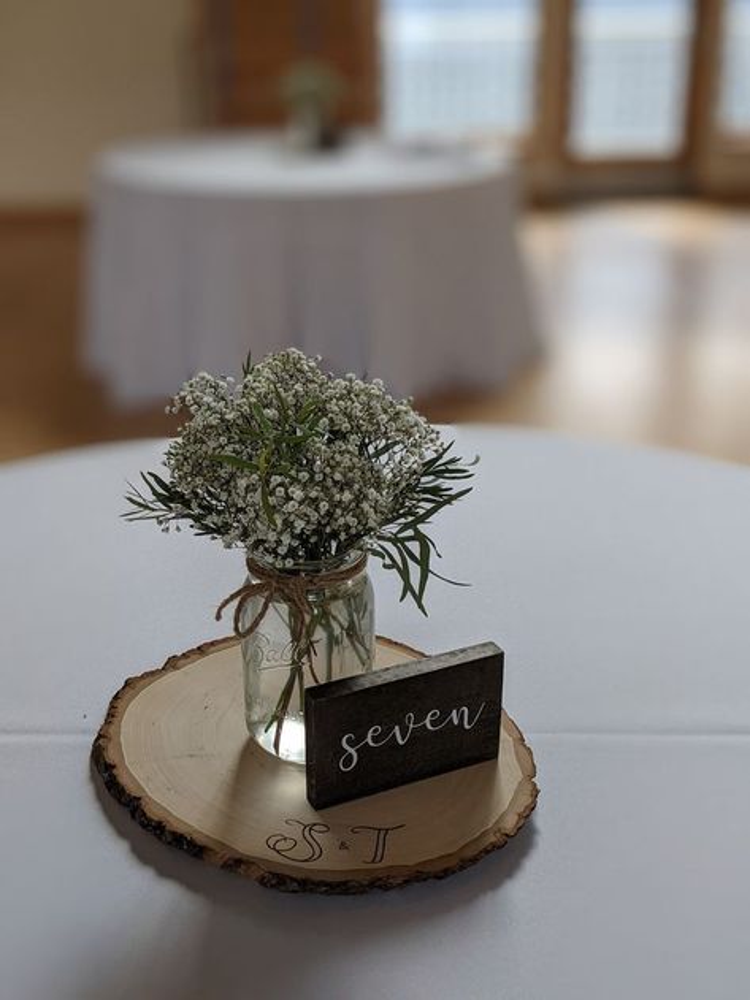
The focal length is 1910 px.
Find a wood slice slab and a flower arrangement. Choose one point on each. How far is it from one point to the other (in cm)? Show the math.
Wood slice slab: at (267, 796), depth ≈ 116.3 cm
Flower arrangement: at (306, 504), depth ≈ 109.1 cm
Offset in the image plane ≈ 18.0 cm
Depth offset = 116.3 − 109.1 = 7.2 cm
Distance = √(offset in the image plane² + depth offset²) = √(18.0² + 7.2²) = 19.4 cm
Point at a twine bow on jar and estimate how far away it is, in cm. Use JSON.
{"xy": [283, 591], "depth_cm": 112.7}
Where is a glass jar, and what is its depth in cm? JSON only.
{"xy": [303, 650], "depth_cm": 115.2}
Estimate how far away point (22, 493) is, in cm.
163.2
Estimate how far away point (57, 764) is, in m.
1.214
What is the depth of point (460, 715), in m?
1.176
